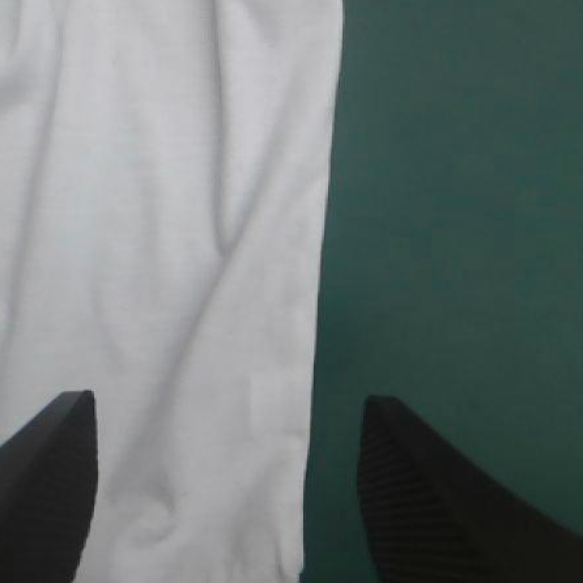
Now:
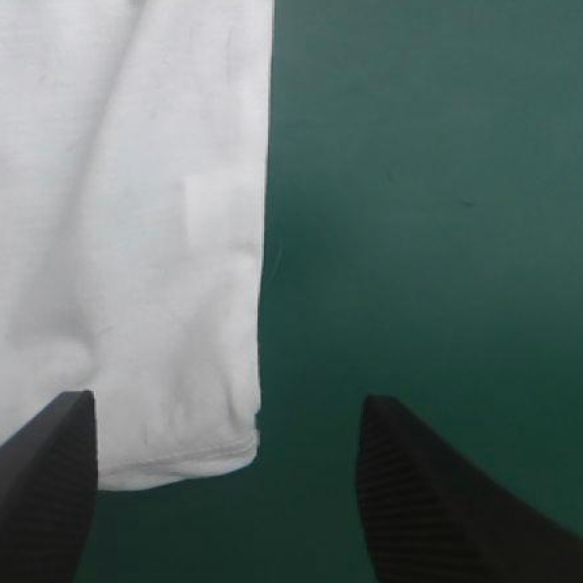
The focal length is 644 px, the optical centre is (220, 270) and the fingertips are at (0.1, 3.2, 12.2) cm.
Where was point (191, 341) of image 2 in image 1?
[250, 507]
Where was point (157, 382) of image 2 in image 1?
[221, 541]
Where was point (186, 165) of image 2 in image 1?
[252, 366]
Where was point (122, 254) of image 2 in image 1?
[201, 433]
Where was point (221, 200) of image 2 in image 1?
[278, 395]
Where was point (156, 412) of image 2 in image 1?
[218, 566]
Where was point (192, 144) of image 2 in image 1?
[258, 351]
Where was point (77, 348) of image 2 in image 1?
[161, 508]
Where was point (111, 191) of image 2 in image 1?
[196, 385]
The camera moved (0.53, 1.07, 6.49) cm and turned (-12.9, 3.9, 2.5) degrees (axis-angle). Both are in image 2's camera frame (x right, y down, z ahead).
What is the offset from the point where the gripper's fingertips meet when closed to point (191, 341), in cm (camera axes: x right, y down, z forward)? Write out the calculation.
In image 1: (250, 507)
Lens distortion: small
Without the rotation = (250, 507) rotated by (12.9, -3.9, -2.5) degrees = (212, 352)
Parallax in x = 212 - 191 = 21 px
Pixels from centre = 212 - 220 = -8 px
Depth = (focal length * move right - pixels from centre * move ahead) / parallax = (644 * 0.53 - (-8) * 6.49) / 21 = (341.32 - (-51.92)) / 21 = 393.24 / 21 = 18.7 cm
Right of the camera = (x - centre x) * depth / focal length = (191 - 220) * 18.7 / 644 = -0.8 cm
Down from the camera = (y - centre y) * depth / focal length = (341 - 270) * 18.7 / 644 = 2.1 cm
Offset = (right, down, depth) - fingertips = (-0.8, 2.1, 18.7) - (0.1, 3.2, 12.2) = (-0.9, -1.1, 6.5) cm
Between the fingers? no
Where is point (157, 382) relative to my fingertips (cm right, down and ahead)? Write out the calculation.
In image 1: (221, 541)
Lens distortion: small
Without the rotation = (221, 541) rotated by (12.9, -3.9, -2.5) degrees = (186, 384)
Parallax in x = 186 - 157 = 29 px
Pixels from centre = 186 - 220 = -34 px
Depth = (focal length * move right - pixels from centre * move ahead) / parallax = (644 * 0.53 - (-34) * 6.49) / 29 = (341.32 - (-220.66)) / 29 = 561.98 / 29 = 19.4 cm
Right of the camera = (x - centre x) * depth / focal length = (157 - 220) * 19.4 / 644 = -1.9 cm
Down from the camera = (y - centre y) * depth / focal length = (382 - 270) * 19.4 / 644 = 3.4 cm
Offset = (right, down, depth) - fingertips = (-1.9, 3.4, 19.4) - (0.1, 3.2, 12.2) = (-2.0, 0.2, 7.2) cm
Between the fingers? no
